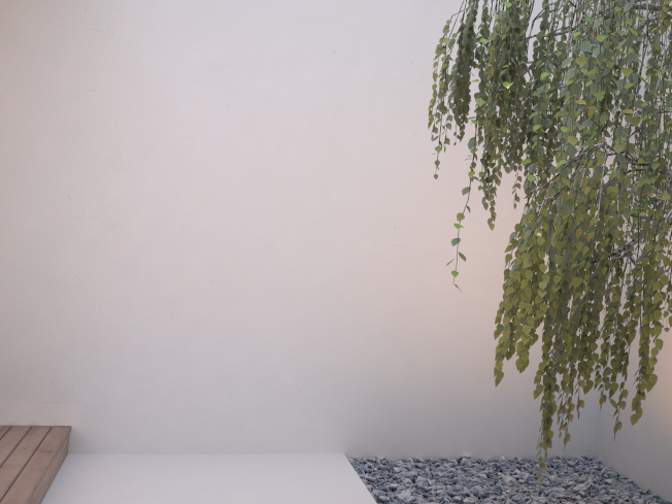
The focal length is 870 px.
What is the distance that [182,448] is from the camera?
4558 mm

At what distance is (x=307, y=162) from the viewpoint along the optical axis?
4604 mm

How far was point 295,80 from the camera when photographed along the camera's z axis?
4583 millimetres

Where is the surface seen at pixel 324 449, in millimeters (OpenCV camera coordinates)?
(-37, 1047, 4665)

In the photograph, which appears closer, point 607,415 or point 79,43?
point 79,43

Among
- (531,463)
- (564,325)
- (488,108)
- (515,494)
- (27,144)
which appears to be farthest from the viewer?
(531,463)

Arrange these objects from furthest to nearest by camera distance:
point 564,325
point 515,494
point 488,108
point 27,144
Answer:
1. point 27,144
2. point 515,494
3. point 488,108
4. point 564,325

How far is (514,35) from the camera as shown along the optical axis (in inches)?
98.0

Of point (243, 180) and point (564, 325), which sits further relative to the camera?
point (243, 180)

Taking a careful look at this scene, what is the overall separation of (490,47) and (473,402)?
2.67m

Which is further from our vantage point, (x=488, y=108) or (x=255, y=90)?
(x=255, y=90)

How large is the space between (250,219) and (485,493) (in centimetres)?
182

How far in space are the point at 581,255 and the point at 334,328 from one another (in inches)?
114

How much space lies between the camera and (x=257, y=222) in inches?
180

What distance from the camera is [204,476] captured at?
13.6 feet

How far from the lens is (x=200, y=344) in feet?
14.9

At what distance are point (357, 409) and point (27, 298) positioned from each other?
1659mm

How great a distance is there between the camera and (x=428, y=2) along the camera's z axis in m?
4.67

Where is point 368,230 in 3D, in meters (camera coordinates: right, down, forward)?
(0.18, -0.11, 4.66)

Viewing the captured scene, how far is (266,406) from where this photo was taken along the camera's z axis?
4.61 m

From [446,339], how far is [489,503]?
109 centimetres

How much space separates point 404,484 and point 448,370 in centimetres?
77

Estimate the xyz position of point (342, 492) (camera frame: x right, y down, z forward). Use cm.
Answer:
(5, 109, 396)
